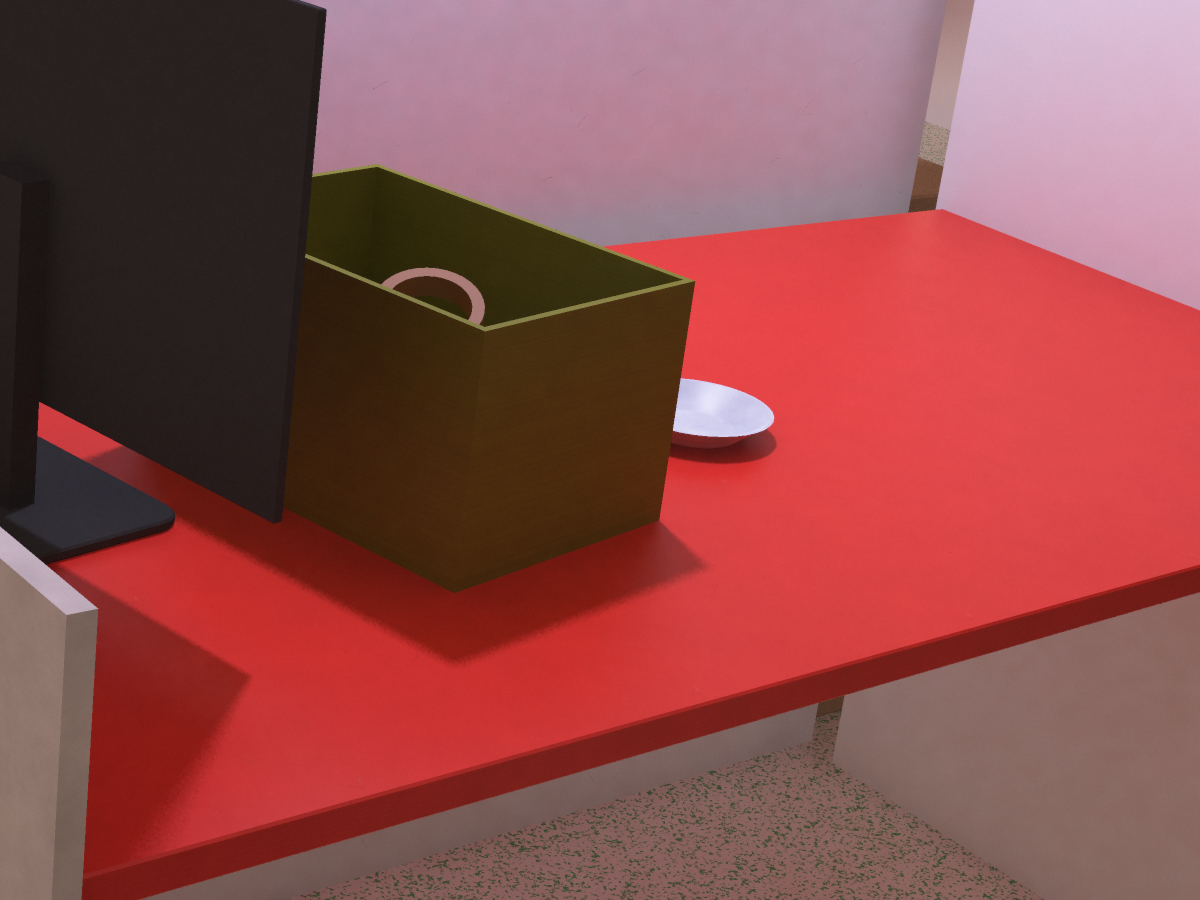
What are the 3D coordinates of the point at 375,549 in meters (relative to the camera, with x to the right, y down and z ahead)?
(-0.182, 0.081, 1.919)

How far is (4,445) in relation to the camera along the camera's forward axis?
186.8 cm

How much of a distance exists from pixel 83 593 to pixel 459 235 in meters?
0.54

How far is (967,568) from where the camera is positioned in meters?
2.05

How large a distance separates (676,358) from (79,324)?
1.640 ft

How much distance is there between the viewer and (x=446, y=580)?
187.3cm

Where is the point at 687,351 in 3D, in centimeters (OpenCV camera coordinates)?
(9.3, -10.4, 250.0)

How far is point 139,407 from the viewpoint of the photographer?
178.8cm

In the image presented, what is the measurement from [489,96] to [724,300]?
14.26 inches

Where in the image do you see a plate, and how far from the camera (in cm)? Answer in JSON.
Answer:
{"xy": [716, 415], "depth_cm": 231.5}

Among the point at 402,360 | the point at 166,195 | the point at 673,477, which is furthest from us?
the point at 673,477

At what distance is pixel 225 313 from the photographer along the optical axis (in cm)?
170.0

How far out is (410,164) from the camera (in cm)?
269.2

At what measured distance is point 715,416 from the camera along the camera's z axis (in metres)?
2.31

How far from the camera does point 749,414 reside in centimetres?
230.0

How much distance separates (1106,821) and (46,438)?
165.2cm

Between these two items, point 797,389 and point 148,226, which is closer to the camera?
point 148,226

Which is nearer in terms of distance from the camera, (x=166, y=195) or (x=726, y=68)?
(x=166, y=195)
